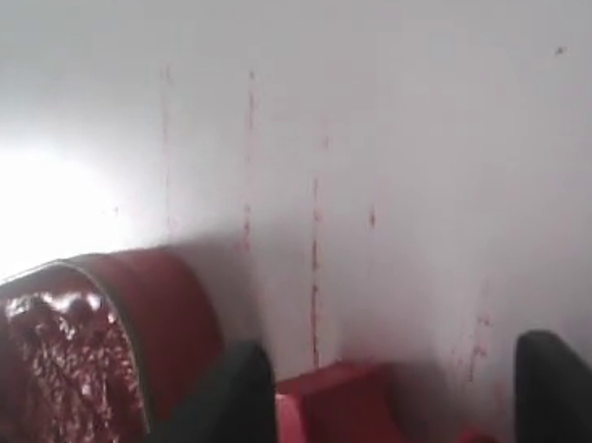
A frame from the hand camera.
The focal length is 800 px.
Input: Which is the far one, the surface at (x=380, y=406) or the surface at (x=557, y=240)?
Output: the surface at (x=380, y=406)
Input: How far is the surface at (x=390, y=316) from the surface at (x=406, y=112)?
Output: 3.8 cm
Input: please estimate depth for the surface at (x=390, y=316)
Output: 14.7 cm
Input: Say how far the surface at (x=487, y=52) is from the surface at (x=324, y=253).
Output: 5.3 cm
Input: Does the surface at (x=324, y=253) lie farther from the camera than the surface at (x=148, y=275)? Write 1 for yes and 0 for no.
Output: 0
